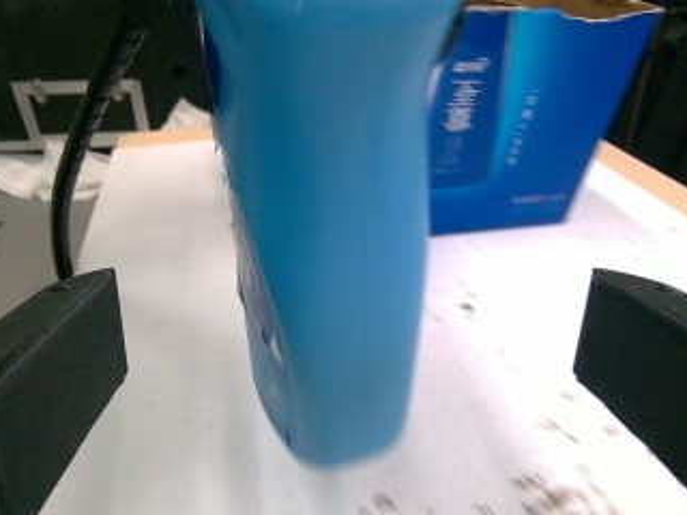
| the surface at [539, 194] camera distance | 37.6 cm |
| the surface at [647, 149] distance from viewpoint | 177.6 cm |
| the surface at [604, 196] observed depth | 44.9 cm |
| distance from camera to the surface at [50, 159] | 176.6 cm |
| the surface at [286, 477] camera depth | 21.0 cm |
